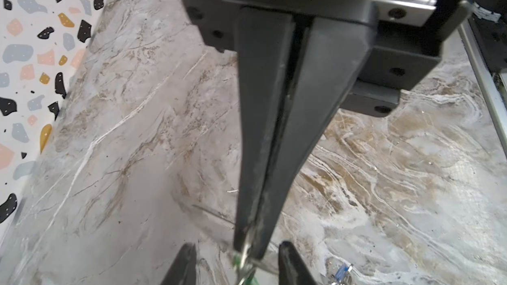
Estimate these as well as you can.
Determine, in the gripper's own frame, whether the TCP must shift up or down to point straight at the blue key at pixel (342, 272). Shift down.
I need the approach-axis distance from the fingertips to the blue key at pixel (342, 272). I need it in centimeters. Around 12.4 cm to go.
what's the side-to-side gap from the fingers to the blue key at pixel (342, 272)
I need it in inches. Something like 4.6 in right.
